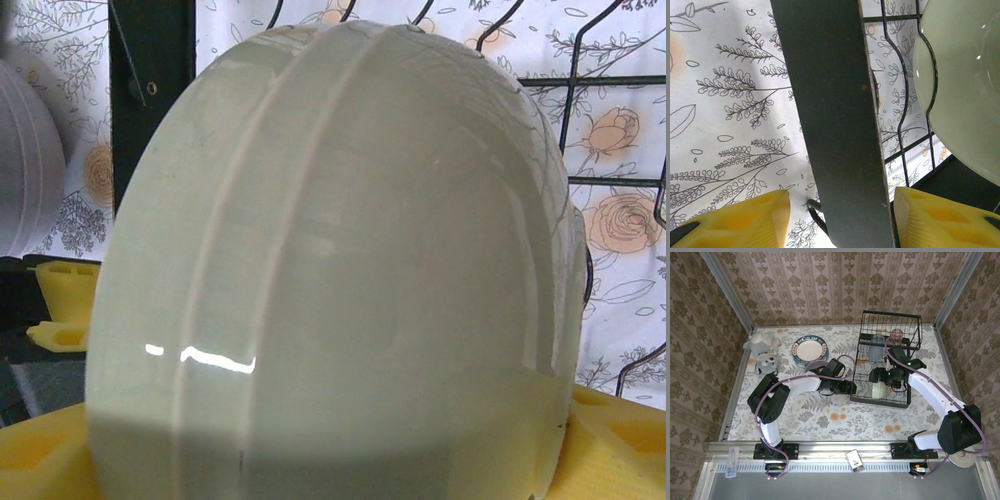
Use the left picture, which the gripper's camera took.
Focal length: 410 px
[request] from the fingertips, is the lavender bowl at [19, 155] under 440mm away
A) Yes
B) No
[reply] A
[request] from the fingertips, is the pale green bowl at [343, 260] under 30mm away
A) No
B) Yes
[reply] A
